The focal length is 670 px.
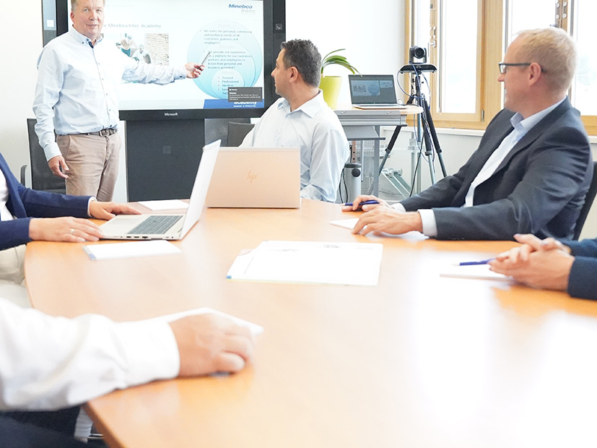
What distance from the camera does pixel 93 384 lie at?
2.37 feet

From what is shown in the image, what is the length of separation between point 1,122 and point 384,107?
9.19ft

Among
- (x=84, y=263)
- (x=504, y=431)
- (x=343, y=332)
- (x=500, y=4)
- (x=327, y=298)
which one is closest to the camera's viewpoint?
(x=504, y=431)

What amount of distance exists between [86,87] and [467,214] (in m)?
2.82

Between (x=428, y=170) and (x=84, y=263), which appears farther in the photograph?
(x=428, y=170)

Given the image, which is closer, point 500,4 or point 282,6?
point 282,6

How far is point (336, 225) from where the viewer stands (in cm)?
191

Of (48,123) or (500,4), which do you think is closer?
(48,123)

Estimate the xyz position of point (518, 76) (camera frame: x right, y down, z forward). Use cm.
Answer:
(70, -47, 219)

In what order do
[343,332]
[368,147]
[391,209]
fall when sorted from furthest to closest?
[368,147] → [391,209] → [343,332]

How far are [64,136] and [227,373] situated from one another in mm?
3440

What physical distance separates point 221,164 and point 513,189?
927mm

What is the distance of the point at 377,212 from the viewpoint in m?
1.77

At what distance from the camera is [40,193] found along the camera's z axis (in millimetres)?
2161

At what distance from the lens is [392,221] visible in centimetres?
172

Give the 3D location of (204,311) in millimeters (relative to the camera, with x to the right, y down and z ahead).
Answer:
(-125, 116, 882)

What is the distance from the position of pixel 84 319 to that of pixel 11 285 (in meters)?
1.22

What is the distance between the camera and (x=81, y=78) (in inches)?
150

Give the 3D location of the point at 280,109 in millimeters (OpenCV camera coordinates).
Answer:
(-89, -556, 3237)

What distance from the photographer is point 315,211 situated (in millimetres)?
2198

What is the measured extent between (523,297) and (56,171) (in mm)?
3105

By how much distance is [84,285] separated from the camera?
4.11 ft

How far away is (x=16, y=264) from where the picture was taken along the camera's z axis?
1997 millimetres
